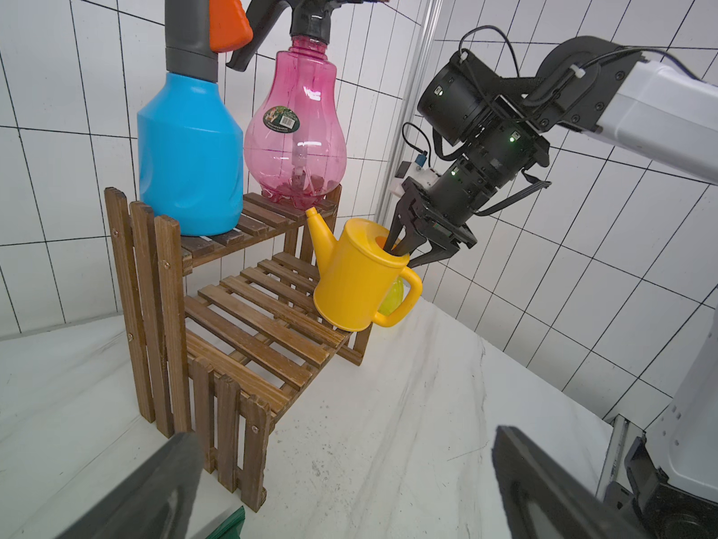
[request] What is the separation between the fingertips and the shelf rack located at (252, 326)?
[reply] around 29.7 cm
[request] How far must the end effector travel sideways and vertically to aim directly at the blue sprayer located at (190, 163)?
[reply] 12.4 cm left; 4.7 cm up
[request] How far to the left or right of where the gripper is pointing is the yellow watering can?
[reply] 2.5 cm right
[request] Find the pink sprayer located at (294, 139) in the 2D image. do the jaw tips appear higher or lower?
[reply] lower
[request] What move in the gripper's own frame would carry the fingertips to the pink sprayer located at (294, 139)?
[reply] 4.7 cm left; 5.5 cm up; 32.2 cm forward
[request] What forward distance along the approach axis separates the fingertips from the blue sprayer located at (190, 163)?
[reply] around 21.0 cm
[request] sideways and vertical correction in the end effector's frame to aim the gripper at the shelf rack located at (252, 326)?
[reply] 10.1 cm left; 14.0 cm down
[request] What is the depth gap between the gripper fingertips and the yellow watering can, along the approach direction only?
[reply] around 24.8 cm
